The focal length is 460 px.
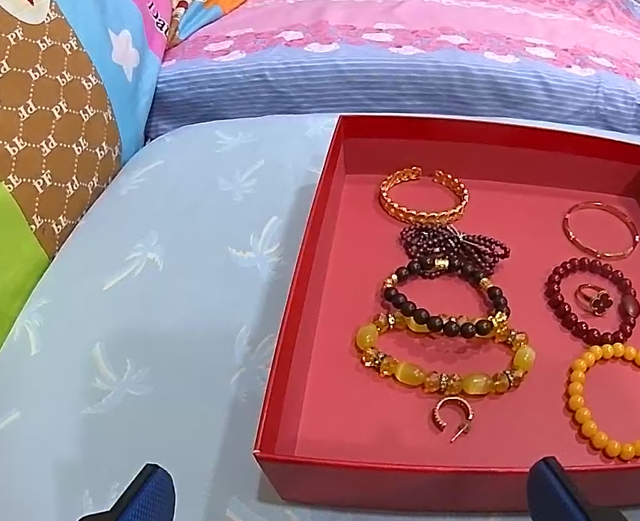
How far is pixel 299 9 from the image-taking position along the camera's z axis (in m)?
0.65

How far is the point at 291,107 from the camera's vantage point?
474mm

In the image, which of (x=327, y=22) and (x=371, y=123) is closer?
(x=371, y=123)

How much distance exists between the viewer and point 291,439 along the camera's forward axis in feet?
0.58

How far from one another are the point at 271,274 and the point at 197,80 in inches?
12.26

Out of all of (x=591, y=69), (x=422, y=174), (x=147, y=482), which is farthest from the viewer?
(x=591, y=69)

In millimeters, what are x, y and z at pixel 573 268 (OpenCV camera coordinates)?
(151, 0, 246)

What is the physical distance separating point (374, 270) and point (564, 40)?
522 millimetres

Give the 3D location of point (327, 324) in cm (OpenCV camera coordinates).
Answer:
(0.4, 3.3, 23.4)

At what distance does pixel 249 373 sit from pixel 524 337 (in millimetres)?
137

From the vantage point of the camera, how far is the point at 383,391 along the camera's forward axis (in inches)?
7.95

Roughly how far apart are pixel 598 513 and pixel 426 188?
0.877 ft

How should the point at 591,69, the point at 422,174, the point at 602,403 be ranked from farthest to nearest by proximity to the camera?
1. the point at 591,69
2. the point at 422,174
3. the point at 602,403

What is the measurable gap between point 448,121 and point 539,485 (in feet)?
0.85

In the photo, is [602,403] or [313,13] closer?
[602,403]

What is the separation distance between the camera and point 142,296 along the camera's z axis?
267 mm

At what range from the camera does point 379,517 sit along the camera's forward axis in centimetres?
16.1

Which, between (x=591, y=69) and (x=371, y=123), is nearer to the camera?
(x=371, y=123)

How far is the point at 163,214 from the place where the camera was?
1.088 ft

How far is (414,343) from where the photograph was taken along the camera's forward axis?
22.1 cm

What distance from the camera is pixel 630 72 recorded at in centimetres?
45.0

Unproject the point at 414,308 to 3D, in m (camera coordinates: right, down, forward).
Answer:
(0.046, 0.023, 0.221)

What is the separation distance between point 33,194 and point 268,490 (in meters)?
0.28
